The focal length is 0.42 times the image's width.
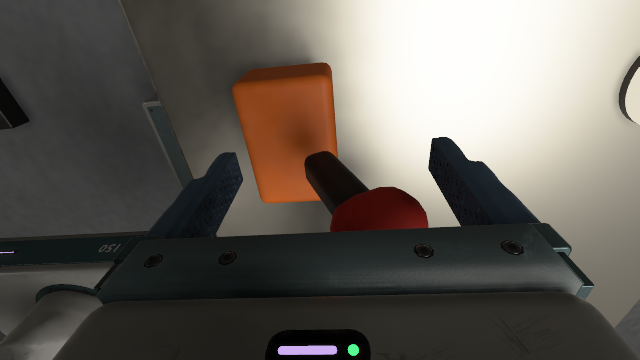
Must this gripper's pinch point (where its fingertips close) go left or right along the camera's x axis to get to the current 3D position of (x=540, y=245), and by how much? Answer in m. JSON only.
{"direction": "right", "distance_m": 0.046}

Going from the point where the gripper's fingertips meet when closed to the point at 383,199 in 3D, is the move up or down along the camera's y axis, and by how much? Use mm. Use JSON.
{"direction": "down", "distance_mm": 21}

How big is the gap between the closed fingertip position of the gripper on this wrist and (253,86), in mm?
98

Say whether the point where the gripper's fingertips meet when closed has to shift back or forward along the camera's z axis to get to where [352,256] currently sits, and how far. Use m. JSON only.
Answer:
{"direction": "back", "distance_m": 0.094}

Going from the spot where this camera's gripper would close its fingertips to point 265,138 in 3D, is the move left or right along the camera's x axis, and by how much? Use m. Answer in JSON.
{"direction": "left", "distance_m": 0.053}

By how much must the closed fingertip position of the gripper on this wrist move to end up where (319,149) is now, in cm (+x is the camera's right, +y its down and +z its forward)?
(-0.7, -1.5, 7.7)

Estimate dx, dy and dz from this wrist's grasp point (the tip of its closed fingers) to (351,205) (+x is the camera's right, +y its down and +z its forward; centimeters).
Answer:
(0.8, 2.4, -2.8)

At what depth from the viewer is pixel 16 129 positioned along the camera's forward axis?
1.29 m

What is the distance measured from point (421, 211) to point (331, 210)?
5.7 centimetres

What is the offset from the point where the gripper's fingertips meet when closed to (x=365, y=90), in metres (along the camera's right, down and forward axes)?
(0.042, -0.085, 0.137)

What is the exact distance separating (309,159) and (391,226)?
0.308ft

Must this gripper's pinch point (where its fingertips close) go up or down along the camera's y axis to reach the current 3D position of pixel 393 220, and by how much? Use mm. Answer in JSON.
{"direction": "down", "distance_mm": 30}

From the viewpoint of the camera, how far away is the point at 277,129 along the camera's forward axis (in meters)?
0.23

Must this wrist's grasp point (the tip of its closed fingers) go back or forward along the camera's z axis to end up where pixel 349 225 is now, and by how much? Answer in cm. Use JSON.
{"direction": "back", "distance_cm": 3.5}

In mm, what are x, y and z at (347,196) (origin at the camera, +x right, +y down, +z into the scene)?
(16, 9, 159)

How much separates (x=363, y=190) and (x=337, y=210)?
2.9 centimetres

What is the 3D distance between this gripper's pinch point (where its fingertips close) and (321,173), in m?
0.02

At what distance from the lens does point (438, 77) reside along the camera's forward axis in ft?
0.95

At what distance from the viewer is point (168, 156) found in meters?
1.05

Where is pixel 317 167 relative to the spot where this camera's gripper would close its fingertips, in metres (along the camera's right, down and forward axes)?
(-0.009, 0.003, 0.028)
